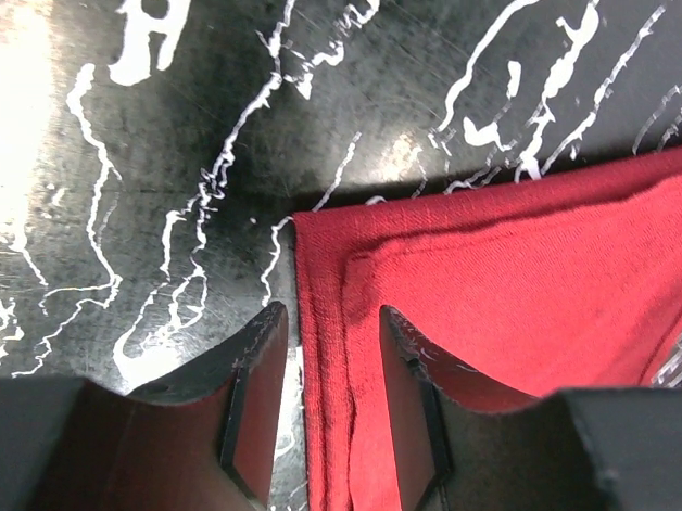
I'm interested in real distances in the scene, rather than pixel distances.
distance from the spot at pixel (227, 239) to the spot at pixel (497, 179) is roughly 105 millimeters
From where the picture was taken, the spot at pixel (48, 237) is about 122 millimeters away.
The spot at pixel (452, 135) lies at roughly 148 millimeters from the camera.
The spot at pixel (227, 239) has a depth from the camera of 141 millimeters.
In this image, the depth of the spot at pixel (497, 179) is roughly 165 millimeters.
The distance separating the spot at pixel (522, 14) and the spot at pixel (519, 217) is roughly 73 millimeters.
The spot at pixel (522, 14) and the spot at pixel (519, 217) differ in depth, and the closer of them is the spot at pixel (522, 14).
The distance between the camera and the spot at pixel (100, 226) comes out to 125 millimeters.
